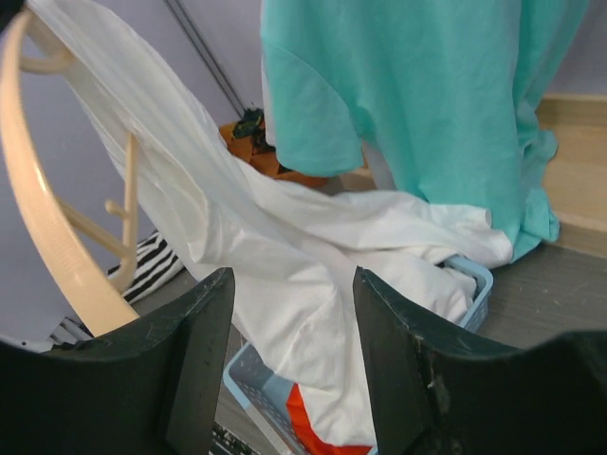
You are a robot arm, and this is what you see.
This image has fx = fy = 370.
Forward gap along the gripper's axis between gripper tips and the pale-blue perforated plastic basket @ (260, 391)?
7.9 cm

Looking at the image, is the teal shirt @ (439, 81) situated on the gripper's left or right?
right

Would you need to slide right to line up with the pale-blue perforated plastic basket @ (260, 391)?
no

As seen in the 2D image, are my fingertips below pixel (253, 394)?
no

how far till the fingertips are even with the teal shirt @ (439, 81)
29.2 cm

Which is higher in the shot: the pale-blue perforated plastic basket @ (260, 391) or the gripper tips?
the gripper tips

